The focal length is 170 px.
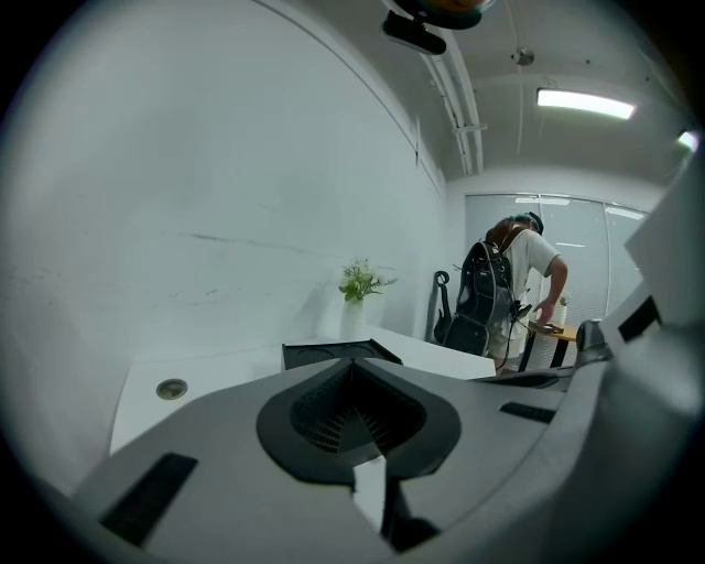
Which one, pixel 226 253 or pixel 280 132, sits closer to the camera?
pixel 226 253

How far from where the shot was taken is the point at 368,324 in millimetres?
852

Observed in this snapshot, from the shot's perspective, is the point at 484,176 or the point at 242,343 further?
the point at 484,176

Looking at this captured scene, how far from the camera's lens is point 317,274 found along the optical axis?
21.90 inches

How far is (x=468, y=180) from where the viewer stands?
1987 mm

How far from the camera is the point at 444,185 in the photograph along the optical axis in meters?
2.085

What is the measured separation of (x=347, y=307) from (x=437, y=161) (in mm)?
2402

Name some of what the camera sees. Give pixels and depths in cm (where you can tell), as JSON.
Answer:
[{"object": "box", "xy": [327, 353], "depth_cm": 34.6}, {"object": "backpack", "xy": [501, 299]}]

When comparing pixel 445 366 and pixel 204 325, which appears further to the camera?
pixel 445 366

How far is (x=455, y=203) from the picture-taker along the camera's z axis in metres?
2.119

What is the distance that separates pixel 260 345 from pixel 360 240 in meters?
0.550

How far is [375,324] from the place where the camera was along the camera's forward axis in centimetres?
90.9

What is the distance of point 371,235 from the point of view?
2.539ft

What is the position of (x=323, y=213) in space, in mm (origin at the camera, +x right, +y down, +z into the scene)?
(-97, -228, 538)

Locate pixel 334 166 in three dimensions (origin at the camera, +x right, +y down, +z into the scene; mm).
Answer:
(-65, -418, 543)

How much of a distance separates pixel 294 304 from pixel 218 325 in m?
0.223

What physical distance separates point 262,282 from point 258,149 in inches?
14.16

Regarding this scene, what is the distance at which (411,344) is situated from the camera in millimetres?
616
